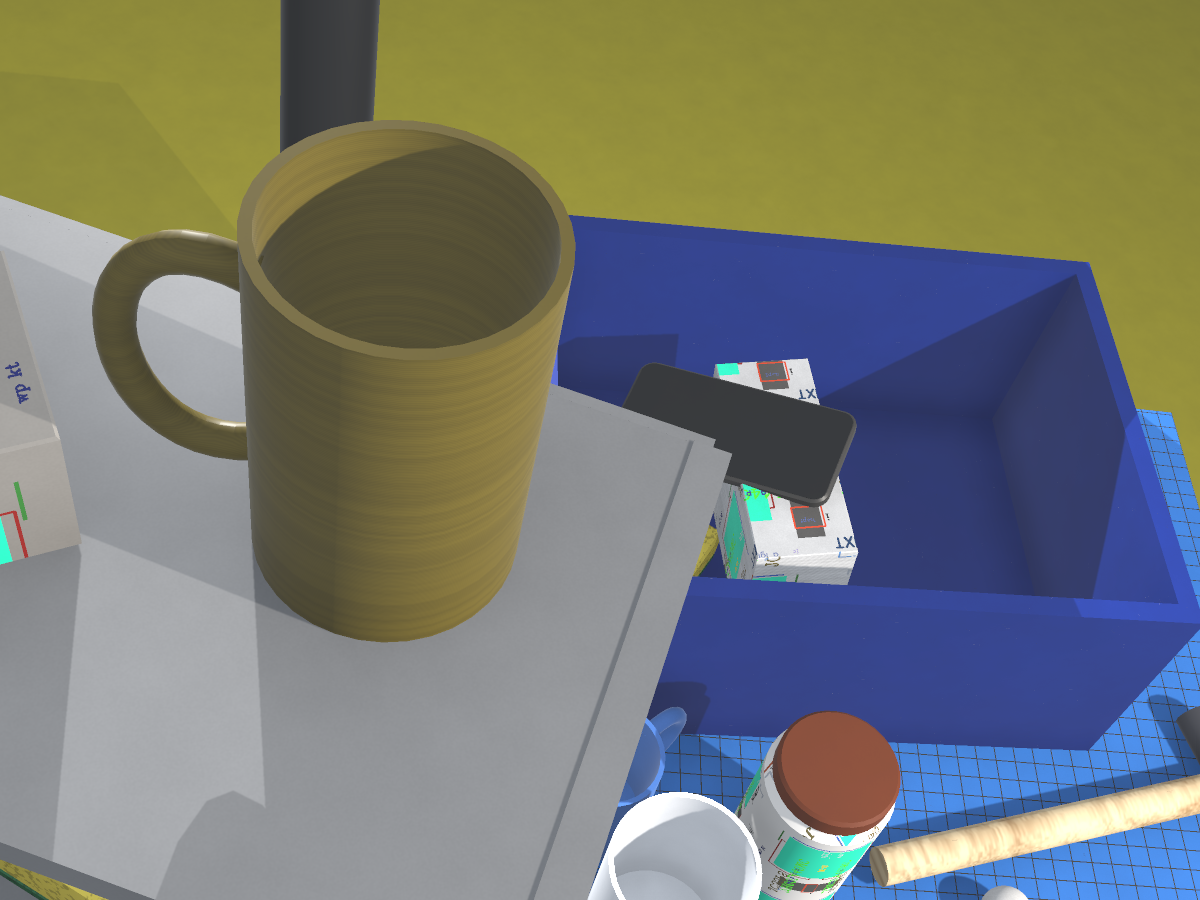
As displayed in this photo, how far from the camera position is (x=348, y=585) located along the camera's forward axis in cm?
36.3

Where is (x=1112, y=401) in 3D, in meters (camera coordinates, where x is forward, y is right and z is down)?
(1.003, 0.342, -0.032)

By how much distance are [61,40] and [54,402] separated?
8.284 ft

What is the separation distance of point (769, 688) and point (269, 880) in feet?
2.071

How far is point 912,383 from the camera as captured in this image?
1161 millimetres

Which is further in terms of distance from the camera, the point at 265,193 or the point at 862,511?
the point at 862,511

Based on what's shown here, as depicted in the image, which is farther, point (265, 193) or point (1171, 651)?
point (1171, 651)

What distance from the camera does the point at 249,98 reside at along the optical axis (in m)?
2.675

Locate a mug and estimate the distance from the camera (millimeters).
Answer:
[358, 424], 313 millimeters

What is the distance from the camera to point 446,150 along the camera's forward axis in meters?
0.341

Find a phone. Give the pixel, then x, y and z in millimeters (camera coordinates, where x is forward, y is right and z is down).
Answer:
(752, 429), at (976, 99, -13)

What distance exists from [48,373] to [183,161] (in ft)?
7.405

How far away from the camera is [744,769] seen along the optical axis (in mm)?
981

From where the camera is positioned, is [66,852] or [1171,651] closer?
[66,852]

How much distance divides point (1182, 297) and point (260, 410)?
2676 mm

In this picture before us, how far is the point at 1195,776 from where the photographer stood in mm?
1007

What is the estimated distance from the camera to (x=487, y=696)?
378 millimetres

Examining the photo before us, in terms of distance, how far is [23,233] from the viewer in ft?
1.467

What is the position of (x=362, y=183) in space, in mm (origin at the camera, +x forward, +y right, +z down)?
(346, -55, -61)
